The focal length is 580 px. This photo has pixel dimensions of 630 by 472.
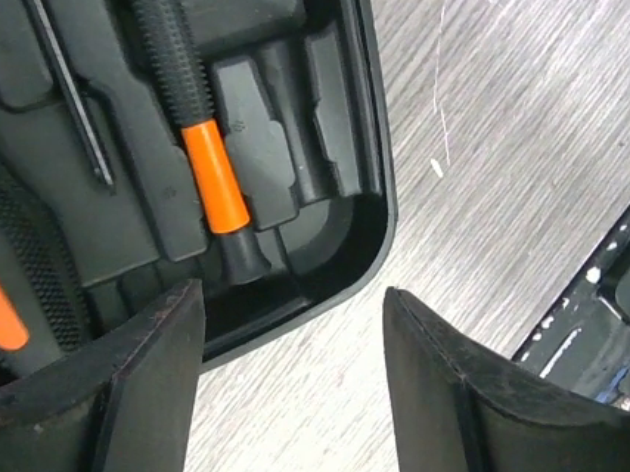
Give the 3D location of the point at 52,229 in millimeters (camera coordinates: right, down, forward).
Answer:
(-75, -2, 163)

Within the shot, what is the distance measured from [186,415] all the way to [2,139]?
94mm

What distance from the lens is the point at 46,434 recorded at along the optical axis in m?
0.056

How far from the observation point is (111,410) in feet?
0.247

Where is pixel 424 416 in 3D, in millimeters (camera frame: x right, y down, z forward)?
(19, 31, 100)

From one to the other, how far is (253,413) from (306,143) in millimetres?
111

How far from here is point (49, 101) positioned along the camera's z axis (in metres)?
0.153

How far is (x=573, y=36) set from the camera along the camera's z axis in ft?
0.787

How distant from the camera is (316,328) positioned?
229 millimetres

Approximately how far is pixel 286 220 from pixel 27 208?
0.075 meters

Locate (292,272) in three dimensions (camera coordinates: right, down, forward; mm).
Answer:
(-8, 13, 201)

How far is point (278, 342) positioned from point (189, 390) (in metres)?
0.097

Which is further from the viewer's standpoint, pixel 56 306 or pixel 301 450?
pixel 301 450

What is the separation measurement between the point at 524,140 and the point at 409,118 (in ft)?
0.188

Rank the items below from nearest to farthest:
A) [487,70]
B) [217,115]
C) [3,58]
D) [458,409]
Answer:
[458,409], [3,58], [217,115], [487,70]

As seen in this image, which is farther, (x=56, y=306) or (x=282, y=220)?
(x=282, y=220)

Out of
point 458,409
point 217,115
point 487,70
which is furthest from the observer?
point 487,70

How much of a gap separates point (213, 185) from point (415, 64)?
0.096 m

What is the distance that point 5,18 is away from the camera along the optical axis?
0.466 feet

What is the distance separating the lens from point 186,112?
0.533 ft

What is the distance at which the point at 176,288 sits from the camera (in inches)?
5.49

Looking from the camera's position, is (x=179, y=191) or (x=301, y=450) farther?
(x=301, y=450)

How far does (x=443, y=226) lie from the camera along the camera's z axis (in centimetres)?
23.9
